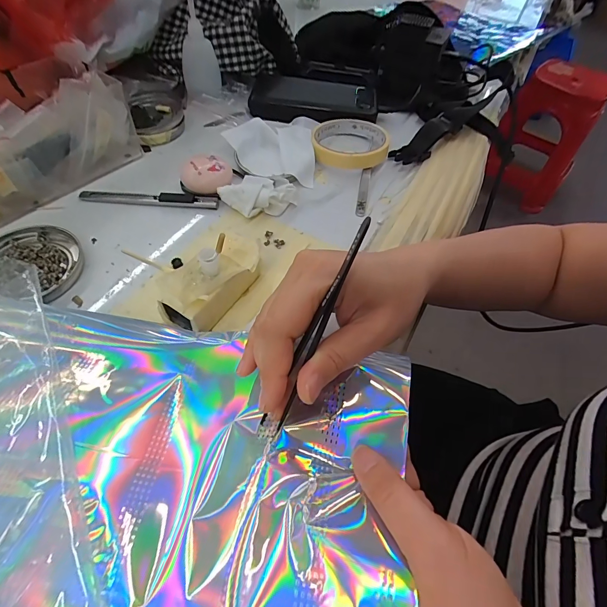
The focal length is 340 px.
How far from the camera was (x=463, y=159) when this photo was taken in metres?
0.404

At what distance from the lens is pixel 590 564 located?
6.49 inches

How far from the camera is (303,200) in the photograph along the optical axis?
1.130ft

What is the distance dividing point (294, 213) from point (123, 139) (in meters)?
0.191

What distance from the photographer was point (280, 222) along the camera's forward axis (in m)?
0.327

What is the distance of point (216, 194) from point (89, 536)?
0.891ft

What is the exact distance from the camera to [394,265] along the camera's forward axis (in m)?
0.205

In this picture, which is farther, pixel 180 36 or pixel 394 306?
pixel 180 36

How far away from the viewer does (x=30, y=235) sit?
0.289m

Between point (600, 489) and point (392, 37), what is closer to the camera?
point (600, 489)

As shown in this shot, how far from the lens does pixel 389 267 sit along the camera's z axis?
0.202m

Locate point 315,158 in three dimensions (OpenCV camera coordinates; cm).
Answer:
(1.4, -16.1, 38.0)

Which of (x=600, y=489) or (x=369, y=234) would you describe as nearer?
(x=600, y=489)

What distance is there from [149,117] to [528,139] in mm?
1939

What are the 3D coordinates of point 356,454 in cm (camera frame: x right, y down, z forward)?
(3.0, 8.5, 19.3)

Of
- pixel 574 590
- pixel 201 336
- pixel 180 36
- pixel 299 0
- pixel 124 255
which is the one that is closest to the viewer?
pixel 574 590

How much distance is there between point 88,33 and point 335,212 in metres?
0.334

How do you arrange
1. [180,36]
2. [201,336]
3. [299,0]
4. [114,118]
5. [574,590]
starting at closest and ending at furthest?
[574,590] < [201,336] < [114,118] < [180,36] < [299,0]

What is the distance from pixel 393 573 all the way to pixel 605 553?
0.337ft

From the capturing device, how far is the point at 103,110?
315 mm

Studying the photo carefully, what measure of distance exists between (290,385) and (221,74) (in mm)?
426

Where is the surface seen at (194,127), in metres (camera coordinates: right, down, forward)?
(-0.131, -0.211, 0.411)

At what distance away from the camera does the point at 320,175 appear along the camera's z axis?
37.3 centimetres
